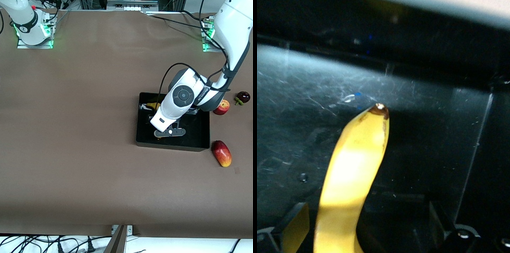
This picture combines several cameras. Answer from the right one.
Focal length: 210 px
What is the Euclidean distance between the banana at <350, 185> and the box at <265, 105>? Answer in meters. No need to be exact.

Close to 0.09 m.

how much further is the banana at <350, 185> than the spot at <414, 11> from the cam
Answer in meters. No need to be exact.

It's 0.08 m deeper.

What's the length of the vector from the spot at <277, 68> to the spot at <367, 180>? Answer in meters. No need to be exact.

Estimated: 0.11 m.

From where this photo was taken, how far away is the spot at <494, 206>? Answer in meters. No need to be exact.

I'd estimate 0.16 m.

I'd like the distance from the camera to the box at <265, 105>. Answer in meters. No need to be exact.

Around 0.17 m.

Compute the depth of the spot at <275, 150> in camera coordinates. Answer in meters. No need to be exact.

About 0.17 m from the camera.

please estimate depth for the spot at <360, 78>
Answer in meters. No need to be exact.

Maybe 0.17 m.

